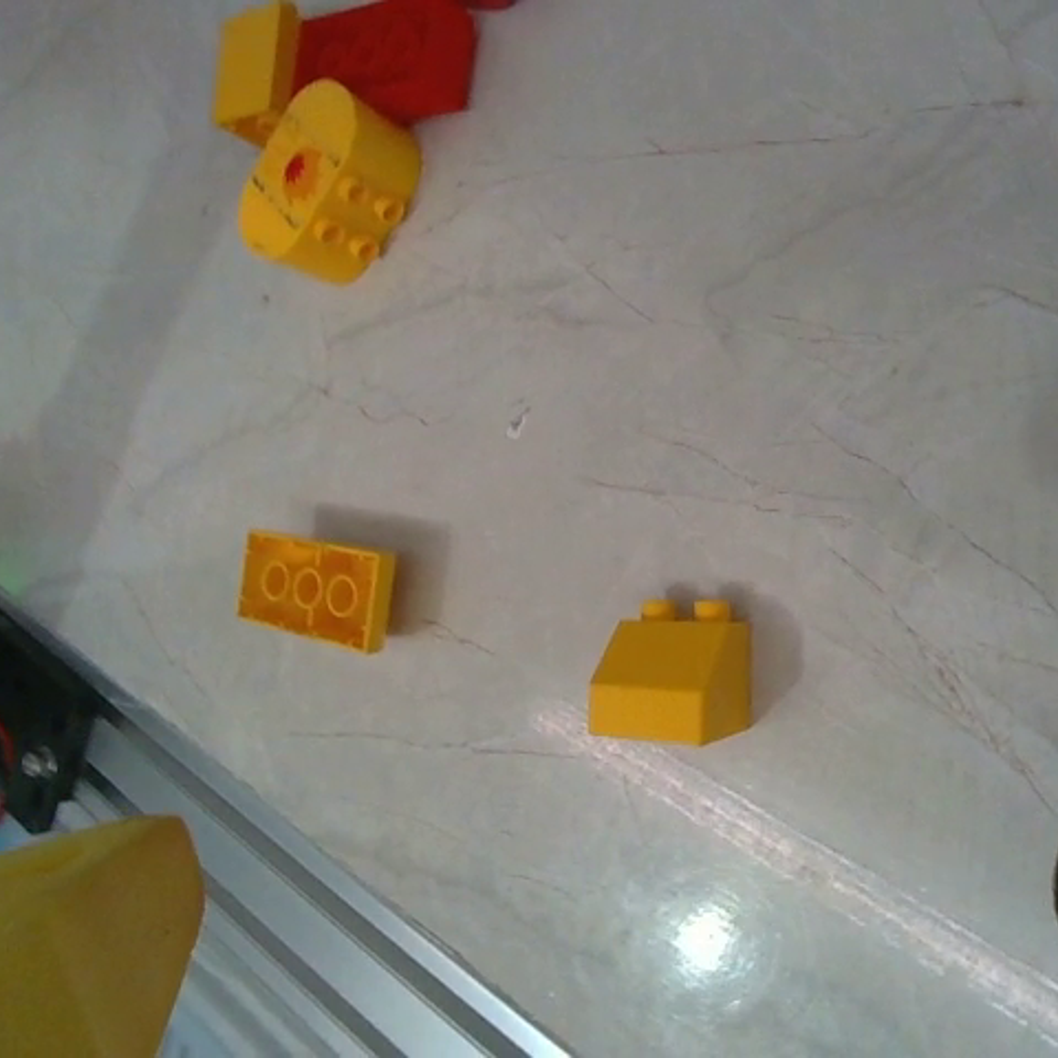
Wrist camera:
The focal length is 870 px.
I'm curious how wide the orange lego at 316,589 is. (in cm)
3.1 cm
